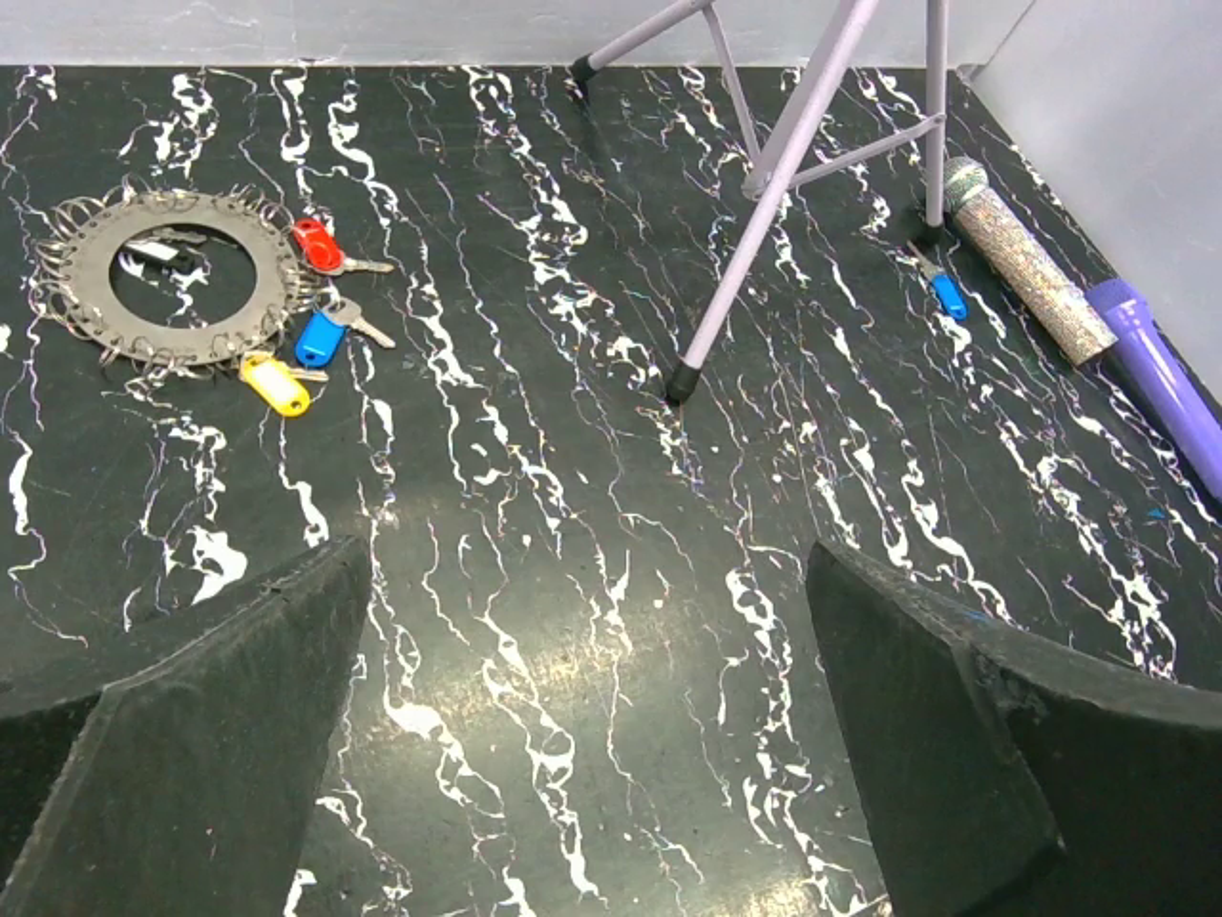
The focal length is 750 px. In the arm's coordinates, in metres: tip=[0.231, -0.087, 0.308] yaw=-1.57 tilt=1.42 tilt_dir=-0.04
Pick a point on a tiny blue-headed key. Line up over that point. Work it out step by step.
Tiny blue-headed key: pixel (316, 348)
Spot straight below the gripper: (447, 775)
Error right in the image ≈ -0.111 m
Error up in the image ≈ 0.249 m
Image right, in the arm's axes = (cos(yaw), sin(yaw)) = (cos(-1.57), sin(-1.57)) = (0.001, -1.000)
Image up, in the arm's axes = (-sin(yaw), cos(yaw)) = (1.000, 0.001)
Move = error right × image right + error up × image up = -0.111 × (0.001, -1.000) + 0.249 × (1.000, 0.001) = (0.249, 0.111) m
New position = tip + move = (0.231, -0.087) + (0.249, 0.111) = (0.480, 0.024) m
Length of the move = √(0.249² + 0.111²) = 0.273 m
Lined up already (within 0.02 m)? 0.273 ≥ 0.02, so no
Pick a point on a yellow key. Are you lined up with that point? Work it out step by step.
Yellow key: pixel (264, 373)
Spot straight below the gripper: (447, 775)
Error right in the image ≈ -0.137 m
Error up in the image ≈ 0.225 m
Image right, in the arm's axes = (cos(yaw), sin(yaw)) = (cos(-1.57), sin(-1.57)) = (0.001, -1.000)
Image up, in the arm's axes = (-sin(yaw), cos(yaw)) = (1.000, 0.001)
Move = error right × image right + error up × image up = -0.137 × (0.001, -1.000) + 0.225 × (1.000, 0.001) = (0.225, 0.137) m
New position = tip + move = (0.231, -0.087) + (0.225, 0.137) = (0.456, 0.050) m
Length of the move = √(0.225² + 0.137²) = 0.263 m
Lined up (within 0.02 m)? 0.263 ≥ 0.02, so no
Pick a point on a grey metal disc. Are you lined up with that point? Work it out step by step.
Grey metal disc: pixel (100, 316)
Spot straight below the gripper: (447, 775)
Error right in the image ≈ -0.238 m
Error up in the image ≈ 0.249 m
Image right, in the arm's axes = (cos(yaw), sin(yaw)) = (cos(-1.57), sin(-1.57)) = (0.001, -1.000)
Image up, in the arm's axes = (-sin(yaw), cos(yaw)) = (1.000, 0.001)
Move = error right × image right + error up × image up = -0.238 × (0.001, -1.000) + 0.249 × (1.000, 0.001) = (0.249, 0.238) m
New position = tip + move = (0.231, -0.087) + (0.249, 0.238) = (0.480, 0.151) m
Length of the move = √(0.249² + 0.238²) = 0.344 m
Lined up (within 0.02 m)? 0.344 ≥ 0.02, so no
